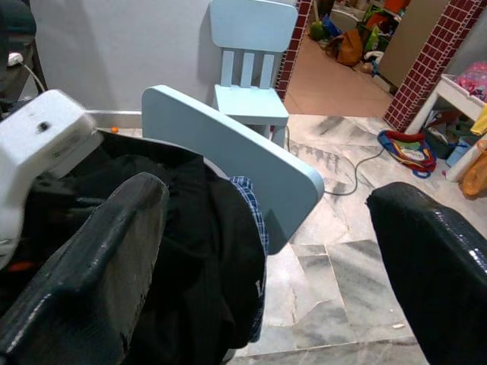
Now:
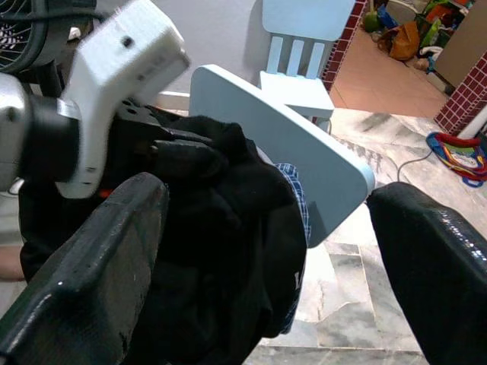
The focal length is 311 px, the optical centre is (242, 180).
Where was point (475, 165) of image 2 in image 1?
[423, 158]
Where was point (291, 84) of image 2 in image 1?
[245, 95]
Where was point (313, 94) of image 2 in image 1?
[268, 104]
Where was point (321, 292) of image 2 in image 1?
[293, 295]
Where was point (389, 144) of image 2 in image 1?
[345, 144]
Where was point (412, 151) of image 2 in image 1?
[365, 150]
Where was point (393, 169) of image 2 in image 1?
[351, 169]
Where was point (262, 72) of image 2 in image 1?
[216, 85]
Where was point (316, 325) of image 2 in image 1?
[291, 328]
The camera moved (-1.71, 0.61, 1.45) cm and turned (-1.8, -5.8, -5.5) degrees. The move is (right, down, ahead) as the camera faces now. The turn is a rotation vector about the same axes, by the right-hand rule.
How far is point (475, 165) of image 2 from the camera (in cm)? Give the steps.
Same point in image 1: (423, 158)
Lens distortion: small
Without the rotation = (423, 158) rotated by (1.8, 5.8, 5.5) degrees = (470, 167)
Shift in x = 470 - 475 = -5 px, too small to triangulate
Estimated depth: about 162.6 cm
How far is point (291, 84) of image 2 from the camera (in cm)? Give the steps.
Same point in image 1: (245, 95)
Lens distortion: small
Without the rotation = (245, 95) rotated by (1.8, 5.8, 5.5) degrees = (286, 86)
Shift in x = 286 - 291 = -5 px, too small to triangulate
Estimated depth: about 129.8 cm
